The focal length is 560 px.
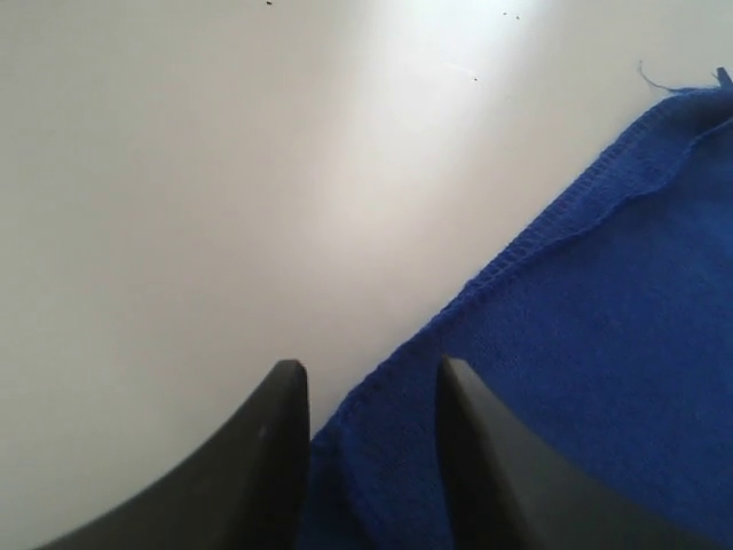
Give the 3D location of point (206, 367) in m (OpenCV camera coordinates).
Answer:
(-0.042, 0.031, 0.151)

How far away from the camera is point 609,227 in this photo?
21.1 centimetres

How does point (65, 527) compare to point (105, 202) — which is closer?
point (65, 527)

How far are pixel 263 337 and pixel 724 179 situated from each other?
206 mm

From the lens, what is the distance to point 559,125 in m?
0.25

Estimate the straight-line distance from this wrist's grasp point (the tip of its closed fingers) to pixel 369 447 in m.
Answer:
0.03

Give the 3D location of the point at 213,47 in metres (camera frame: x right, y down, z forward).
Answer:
(-0.062, -0.083, 0.233)

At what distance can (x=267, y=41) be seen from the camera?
24.2 cm

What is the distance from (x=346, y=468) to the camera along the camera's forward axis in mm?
143

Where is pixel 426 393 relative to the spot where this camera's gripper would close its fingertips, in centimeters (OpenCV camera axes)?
(1.6, 0.9, 3.9)

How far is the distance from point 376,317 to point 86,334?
0.262 ft

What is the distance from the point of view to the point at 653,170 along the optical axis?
0.23 meters

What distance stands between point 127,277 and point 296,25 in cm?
14.7

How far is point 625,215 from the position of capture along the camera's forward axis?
0.708 feet

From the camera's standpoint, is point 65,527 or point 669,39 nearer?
point 65,527

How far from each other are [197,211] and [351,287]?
5.5 centimetres

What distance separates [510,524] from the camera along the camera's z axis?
8.5 cm

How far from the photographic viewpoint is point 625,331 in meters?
0.18

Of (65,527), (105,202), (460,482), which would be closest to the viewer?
(65,527)

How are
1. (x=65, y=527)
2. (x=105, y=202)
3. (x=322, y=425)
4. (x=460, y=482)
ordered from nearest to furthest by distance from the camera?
(x=65, y=527)
(x=460, y=482)
(x=322, y=425)
(x=105, y=202)

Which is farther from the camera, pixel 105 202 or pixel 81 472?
pixel 105 202

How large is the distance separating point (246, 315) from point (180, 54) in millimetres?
122

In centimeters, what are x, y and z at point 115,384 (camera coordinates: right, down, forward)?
(-6.3, 3.4, 14.4)

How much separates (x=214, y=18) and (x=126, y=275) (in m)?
0.14

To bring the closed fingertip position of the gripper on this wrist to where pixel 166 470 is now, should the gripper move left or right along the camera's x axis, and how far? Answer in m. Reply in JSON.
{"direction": "left", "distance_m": 0.028}

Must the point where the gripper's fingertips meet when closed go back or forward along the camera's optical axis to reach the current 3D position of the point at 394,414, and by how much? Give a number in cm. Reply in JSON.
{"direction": "forward", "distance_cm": 3.4}

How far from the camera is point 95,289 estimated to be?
0.16 meters
